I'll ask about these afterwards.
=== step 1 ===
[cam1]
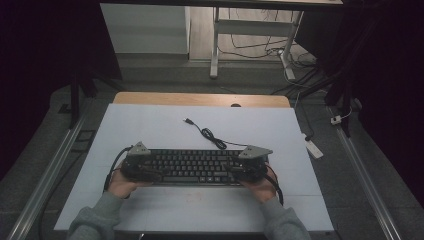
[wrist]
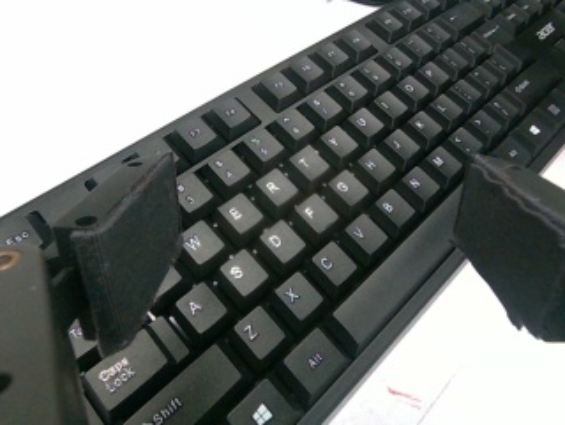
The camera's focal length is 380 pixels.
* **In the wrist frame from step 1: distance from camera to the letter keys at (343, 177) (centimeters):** 16.2
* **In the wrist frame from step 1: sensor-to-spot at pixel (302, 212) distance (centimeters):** 15.1
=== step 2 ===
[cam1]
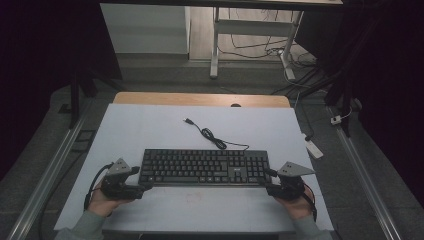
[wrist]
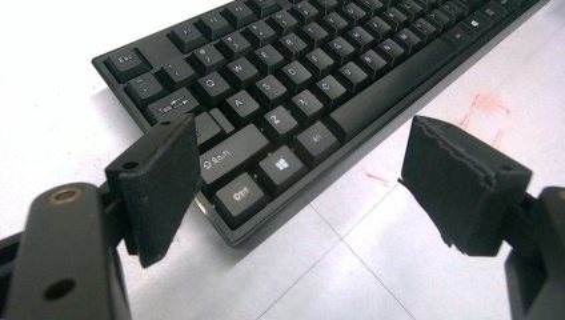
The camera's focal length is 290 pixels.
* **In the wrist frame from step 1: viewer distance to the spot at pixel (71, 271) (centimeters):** 7.2
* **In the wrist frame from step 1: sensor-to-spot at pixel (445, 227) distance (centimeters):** 16.0
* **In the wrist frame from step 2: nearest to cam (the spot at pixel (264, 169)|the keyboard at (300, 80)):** spot at pixel (264, 169)
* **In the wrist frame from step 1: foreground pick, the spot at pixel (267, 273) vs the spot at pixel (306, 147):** spot at pixel (267, 273)
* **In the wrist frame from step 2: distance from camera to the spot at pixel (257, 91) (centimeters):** 15.5
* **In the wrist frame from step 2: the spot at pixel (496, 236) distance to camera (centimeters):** 7.5
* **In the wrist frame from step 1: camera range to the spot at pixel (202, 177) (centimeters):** 15.7
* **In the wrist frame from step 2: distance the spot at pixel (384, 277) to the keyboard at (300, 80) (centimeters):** 10.9
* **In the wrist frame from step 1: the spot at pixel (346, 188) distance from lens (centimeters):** 15.9
